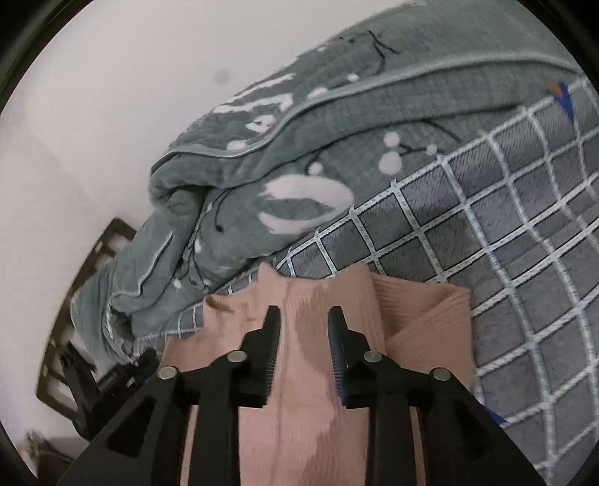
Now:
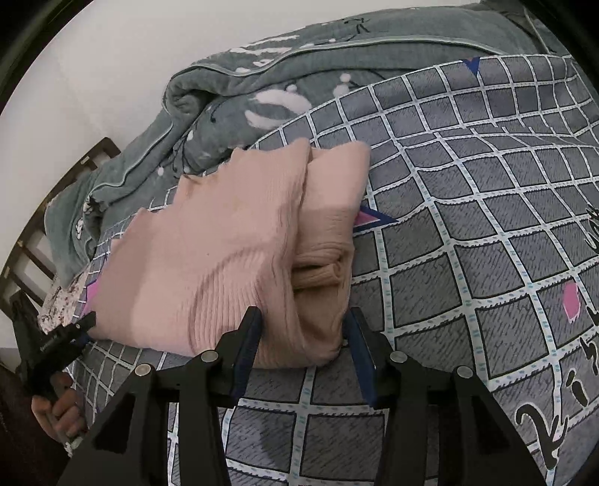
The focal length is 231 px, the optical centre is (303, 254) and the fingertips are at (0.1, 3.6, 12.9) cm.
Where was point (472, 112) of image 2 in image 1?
[570, 176]
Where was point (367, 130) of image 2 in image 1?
[449, 236]
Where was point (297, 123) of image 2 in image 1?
[341, 232]
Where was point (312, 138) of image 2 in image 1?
[369, 255]
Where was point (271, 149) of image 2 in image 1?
[316, 277]
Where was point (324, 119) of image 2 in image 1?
[382, 224]
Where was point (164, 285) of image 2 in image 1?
out of view
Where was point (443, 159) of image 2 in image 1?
[562, 303]
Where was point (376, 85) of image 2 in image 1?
[454, 159]
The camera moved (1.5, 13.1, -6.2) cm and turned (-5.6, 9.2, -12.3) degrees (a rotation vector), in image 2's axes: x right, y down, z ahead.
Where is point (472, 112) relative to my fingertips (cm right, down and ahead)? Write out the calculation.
Match in image 1: (570, 176)
Lens distortion: too large to triangulate
Depth by eye ≈ 16.3 cm
Right of the camera ≈ 18.2 cm
Down from the camera ≈ -15.4 cm
From the fingertips = (right, down, depth) − fingertips = (18.2, -15.4, 16.3) − (0.1, 3.6, 12.9) = (18.1, -19.0, 3.4) cm
Is that point where the fingertips would close? no
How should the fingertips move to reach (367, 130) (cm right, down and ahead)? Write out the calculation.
Match in image 1: (449, 236)
Lens distortion: too large to triangulate
Depth by eye ≈ 22.1 cm
Right of the camera ≈ 7.0 cm
Down from the camera ≈ -13.7 cm
From the fingertips = (right, down, depth) − fingertips = (7.0, -13.7, 22.1) − (0.1, 3.6, 12.9) = (6.9, -17.3, 9.2) cm
Is that point where the fingertips would close? no
